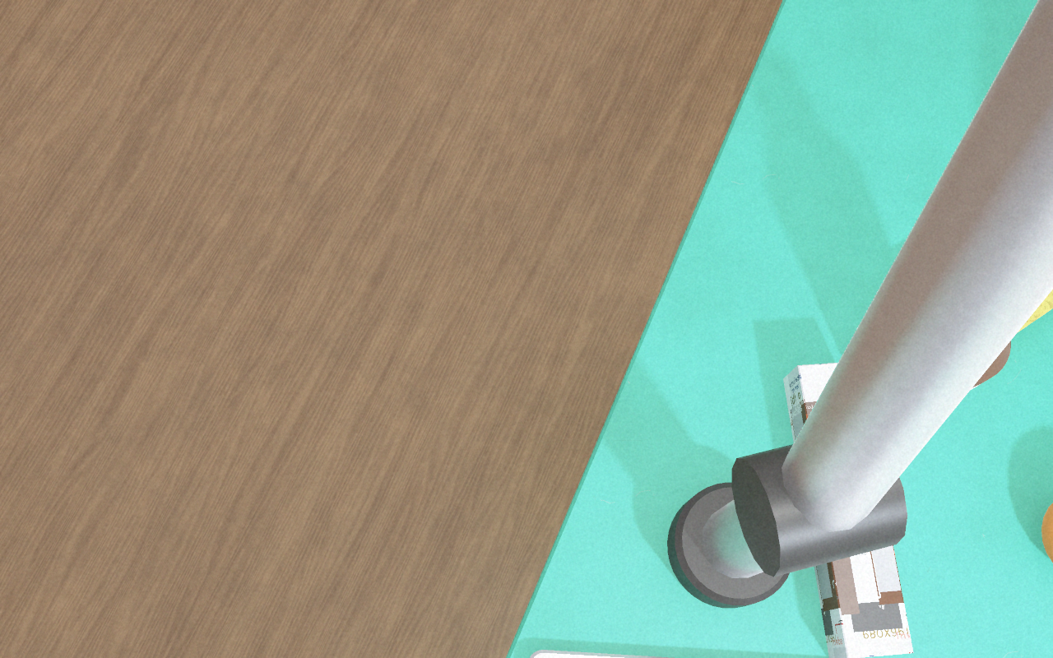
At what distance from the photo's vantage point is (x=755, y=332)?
2.563 feet

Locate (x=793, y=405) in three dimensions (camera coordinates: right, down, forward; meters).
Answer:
(0.188, 0.053, 0.751)

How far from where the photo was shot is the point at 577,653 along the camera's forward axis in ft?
2.270

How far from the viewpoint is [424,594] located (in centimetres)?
154.0

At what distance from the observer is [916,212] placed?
2.690ft

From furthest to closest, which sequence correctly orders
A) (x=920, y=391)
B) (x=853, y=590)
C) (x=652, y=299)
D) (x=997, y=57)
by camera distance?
(x=652, y=299), (x=997, y=57), (x=853, y=590), (x=920, y=391)

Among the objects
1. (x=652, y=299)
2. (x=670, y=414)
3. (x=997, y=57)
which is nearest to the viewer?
(x=670, y=414)

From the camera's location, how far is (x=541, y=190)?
69.07 inches

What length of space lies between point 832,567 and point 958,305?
398 mm

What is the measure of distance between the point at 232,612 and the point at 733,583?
1.023m

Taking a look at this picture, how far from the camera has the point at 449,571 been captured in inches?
61.13

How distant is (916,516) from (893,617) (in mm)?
87

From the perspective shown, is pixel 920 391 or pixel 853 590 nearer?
pixel 920 391

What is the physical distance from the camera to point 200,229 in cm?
169.7

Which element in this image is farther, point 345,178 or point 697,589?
point 345,178

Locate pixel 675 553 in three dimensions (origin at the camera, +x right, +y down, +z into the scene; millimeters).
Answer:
(98, 147, 698)

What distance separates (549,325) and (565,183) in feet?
0.819

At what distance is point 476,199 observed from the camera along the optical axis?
5.716ft

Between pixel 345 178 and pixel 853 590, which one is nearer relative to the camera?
pixel 853 590

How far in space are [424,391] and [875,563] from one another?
1.016 metres

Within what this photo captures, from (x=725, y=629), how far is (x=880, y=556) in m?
0.112

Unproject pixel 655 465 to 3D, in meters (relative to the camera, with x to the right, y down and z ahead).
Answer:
(0.090, 0.095, 0.746)

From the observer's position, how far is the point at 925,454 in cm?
76.0
